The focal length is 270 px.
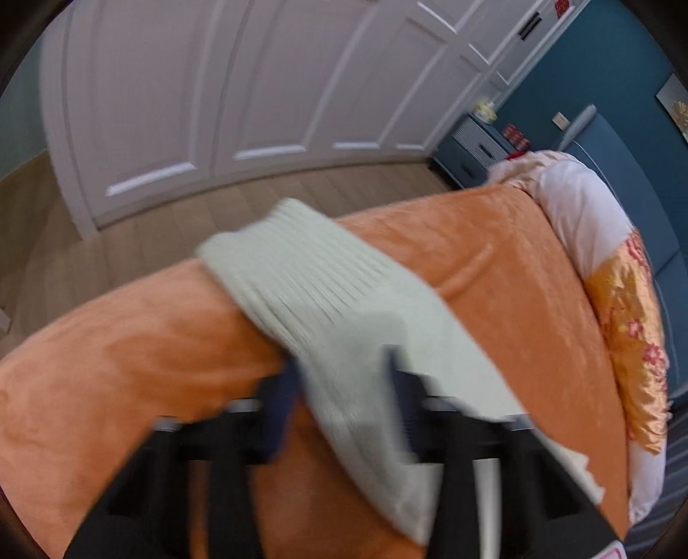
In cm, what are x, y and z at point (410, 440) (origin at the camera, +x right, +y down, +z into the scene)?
(1.9, 4.4, 6.7)

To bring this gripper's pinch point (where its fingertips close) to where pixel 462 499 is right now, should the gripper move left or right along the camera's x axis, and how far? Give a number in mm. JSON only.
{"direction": "right", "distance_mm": 26}

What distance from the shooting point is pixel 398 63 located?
0.651 metres

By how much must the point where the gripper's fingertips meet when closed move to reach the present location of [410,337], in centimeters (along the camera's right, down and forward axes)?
(3.3, -1.0, 0.0)

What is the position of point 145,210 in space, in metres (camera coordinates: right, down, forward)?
(-0.565, -0.222, 0.577)

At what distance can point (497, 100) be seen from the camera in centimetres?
108.9

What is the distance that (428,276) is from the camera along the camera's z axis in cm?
17.3

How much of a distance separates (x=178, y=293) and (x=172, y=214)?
677 millimetres

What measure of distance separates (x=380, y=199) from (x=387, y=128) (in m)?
0.314

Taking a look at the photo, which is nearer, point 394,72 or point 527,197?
point 527,197

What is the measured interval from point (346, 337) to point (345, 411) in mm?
33

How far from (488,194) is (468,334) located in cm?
28.9

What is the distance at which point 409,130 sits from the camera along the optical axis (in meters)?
1.023

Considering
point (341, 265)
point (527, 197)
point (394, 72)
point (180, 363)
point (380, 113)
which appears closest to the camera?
point (180, 363)

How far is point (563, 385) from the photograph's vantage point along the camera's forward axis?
0.225 meters

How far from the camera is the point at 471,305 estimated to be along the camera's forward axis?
0.617 feet

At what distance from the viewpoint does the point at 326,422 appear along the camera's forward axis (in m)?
0.104

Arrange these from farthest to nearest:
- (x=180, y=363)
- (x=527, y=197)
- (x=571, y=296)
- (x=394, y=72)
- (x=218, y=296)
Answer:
(x=394, y=72) > (x=527, y=197) > (x=571, y=296) > (x=218, y=296) > (x=180, y=363)

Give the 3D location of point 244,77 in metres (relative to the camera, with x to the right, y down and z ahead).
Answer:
(-0.243, -0.512, 0.458)

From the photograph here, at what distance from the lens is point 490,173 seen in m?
0.645

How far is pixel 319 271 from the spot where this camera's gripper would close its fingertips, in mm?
46

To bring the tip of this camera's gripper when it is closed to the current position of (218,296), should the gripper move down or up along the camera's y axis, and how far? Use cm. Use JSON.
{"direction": "up", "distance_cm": 3.1}

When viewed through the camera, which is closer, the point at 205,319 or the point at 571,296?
the point at 205,319

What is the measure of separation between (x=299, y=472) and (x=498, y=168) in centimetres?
82.6

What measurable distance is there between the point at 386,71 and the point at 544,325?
2.896 feet

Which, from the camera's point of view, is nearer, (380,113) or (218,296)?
(218,296)

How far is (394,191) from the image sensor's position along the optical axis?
3.532ft
